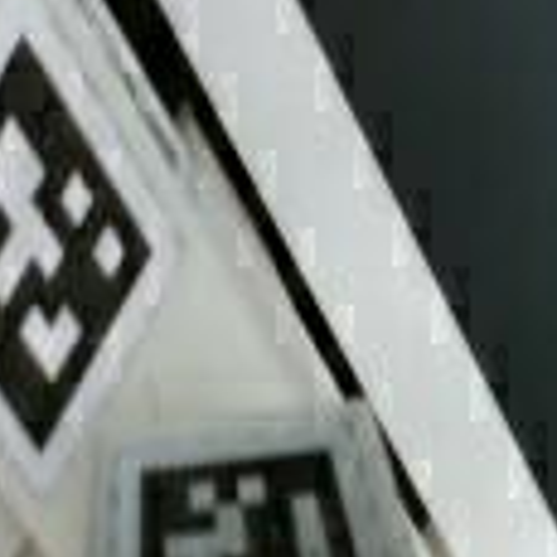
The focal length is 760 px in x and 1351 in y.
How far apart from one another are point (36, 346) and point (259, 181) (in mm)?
77

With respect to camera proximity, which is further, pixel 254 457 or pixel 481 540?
pixel 481 540

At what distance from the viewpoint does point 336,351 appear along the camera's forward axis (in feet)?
0.564

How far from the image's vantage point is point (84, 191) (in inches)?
3.39

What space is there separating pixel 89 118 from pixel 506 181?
0.449ft

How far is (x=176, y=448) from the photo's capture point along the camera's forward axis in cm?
8.0

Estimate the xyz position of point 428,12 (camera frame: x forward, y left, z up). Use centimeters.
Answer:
(18.9, -3.5, 3.5)

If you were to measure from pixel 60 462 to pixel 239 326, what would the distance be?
2.4 cm

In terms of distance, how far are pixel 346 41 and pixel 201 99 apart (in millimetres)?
42

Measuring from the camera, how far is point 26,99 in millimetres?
84

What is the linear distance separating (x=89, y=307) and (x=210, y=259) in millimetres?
15

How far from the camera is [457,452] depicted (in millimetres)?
174

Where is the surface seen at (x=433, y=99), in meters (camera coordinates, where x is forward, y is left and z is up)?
(0.192, -0.037, 0.024)

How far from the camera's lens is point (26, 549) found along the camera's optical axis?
0.097 meters

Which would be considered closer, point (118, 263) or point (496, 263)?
point (118, 263)

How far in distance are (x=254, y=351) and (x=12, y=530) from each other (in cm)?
3.5

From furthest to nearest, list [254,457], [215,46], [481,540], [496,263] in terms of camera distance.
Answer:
1. [496,263]
2. [481,540]
3. [215,46]
4. [254,457]

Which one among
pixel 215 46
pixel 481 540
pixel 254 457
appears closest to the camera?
pixel 254 457

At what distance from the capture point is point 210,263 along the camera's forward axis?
0.295ft

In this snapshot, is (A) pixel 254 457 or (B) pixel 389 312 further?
(B) pixel 389 312

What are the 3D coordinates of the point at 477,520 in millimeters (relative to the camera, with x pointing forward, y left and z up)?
(178, -45, -31)

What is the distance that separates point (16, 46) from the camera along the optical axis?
8.3 centimetres

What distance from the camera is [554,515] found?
0.700ft
